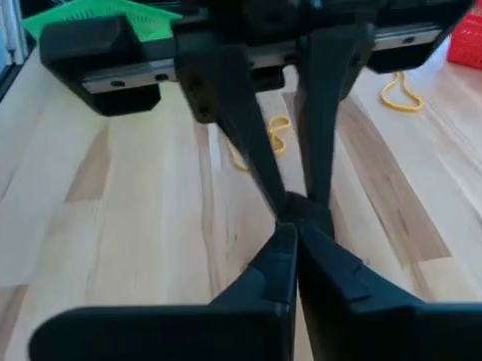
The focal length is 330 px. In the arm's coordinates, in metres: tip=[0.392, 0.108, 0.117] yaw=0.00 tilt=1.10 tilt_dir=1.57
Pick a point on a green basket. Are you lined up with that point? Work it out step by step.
Green basket: pixel (149, 19)
Where the gripper would land if it went straight down: (286, 347)
Gap right in the picture ≈ -0.154 m
Gap up in the picture ≈ 0.346 m
Picture right, in the arm's axes = (cos(yaw), sin(yaw)) = (cos(0.00), sin(0.00)) = (1.000, 0.000)
Picture up, in the arm's axes = (-sin(yaw), cos(yaw)) = (0.000, 1.000)
Move = gap right × picture right + gap up × picture up = -0.154 × (1.000, 0.000) + 0.346 × (0.000, 1.000) = (-0.154, 0.346) m
New position = tip + move = (0.392, 0.108) + (-0.154, 0.346) = (0.238, 0.454) m
Length of the move = √((-0.154)² + 0.346²) = 0.379 m
Lined up (within 0.02 m)? 0.379 ≥ 0.02, so no
